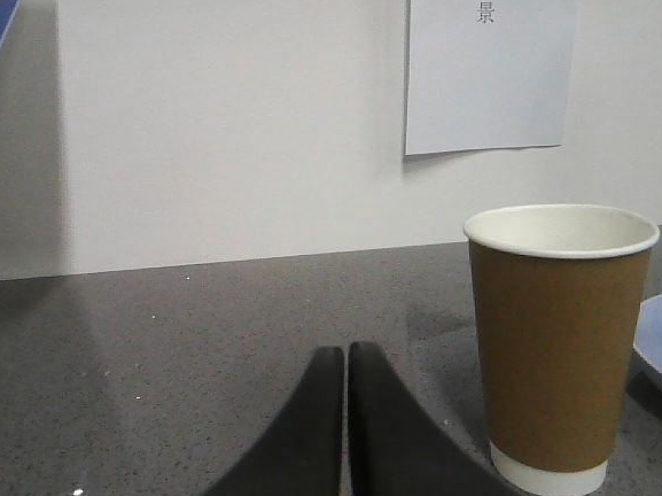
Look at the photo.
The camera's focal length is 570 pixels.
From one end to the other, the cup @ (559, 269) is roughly 0.15 m.
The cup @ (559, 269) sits 0.24 m from the camera.
